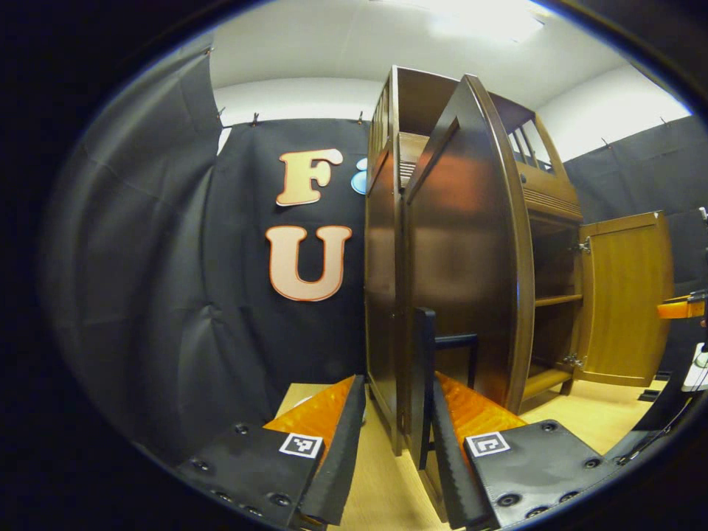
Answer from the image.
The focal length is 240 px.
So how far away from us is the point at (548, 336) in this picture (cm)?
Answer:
Approximately 54.5 cm.
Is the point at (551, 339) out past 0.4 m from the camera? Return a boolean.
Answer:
True
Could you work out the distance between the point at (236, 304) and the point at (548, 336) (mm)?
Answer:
Approximately 1171 mm.
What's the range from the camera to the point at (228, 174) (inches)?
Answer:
Approximately 36.1 in.
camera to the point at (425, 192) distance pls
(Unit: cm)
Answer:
Approximately 26.2 cm.
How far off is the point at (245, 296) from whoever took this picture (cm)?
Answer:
Approximately 91.9 cm.
